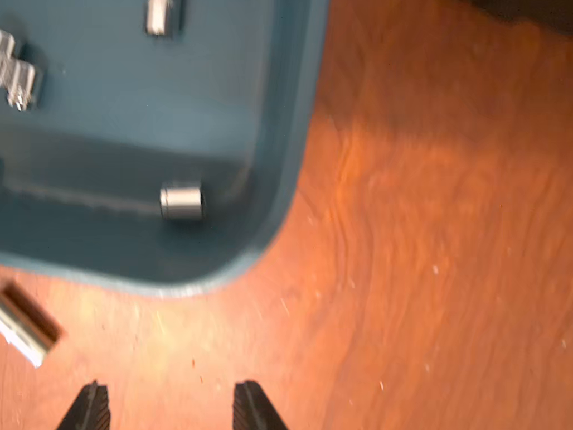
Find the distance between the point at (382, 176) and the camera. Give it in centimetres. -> 20.0
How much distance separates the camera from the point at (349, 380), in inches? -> 8.7
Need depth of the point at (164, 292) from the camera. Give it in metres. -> 0.135
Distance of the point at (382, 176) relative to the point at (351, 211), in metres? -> 0.021
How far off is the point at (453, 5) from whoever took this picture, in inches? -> 7.4
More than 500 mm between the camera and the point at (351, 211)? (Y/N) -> N
